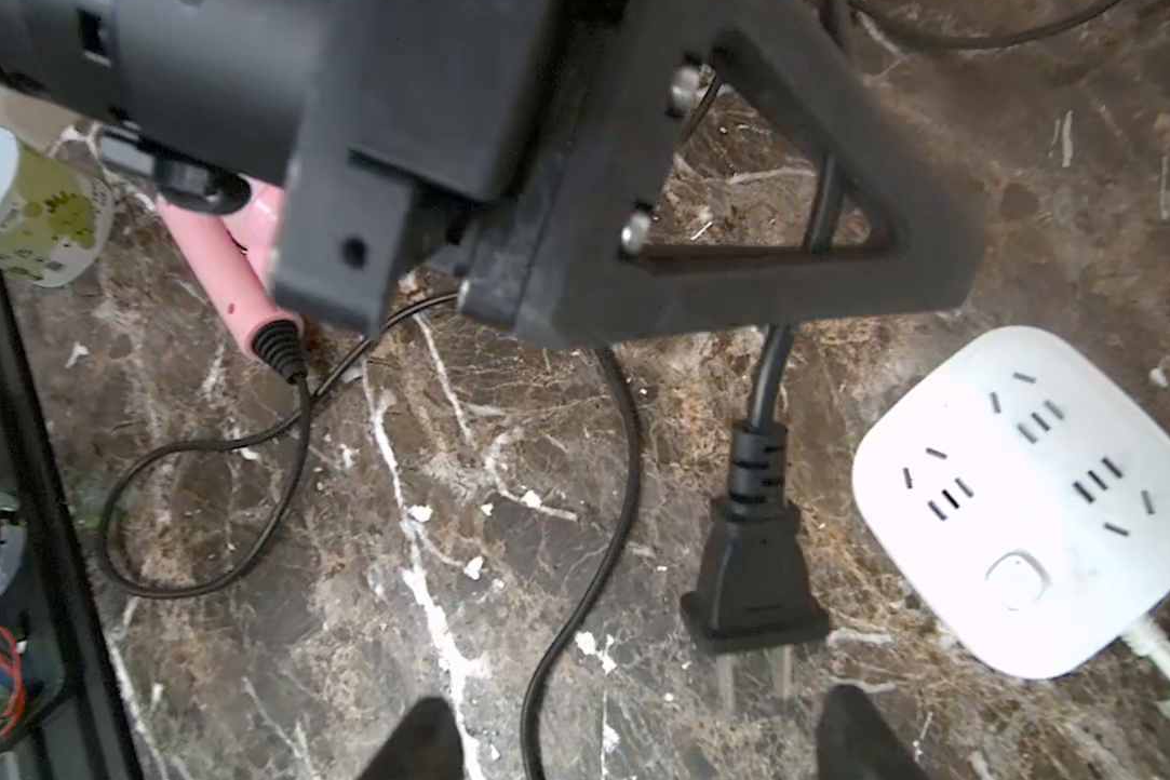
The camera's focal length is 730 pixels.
Measure the width of the white socket block from the image.
10.0 cm

depth of the black plug at [764, 559]
13.9 cm

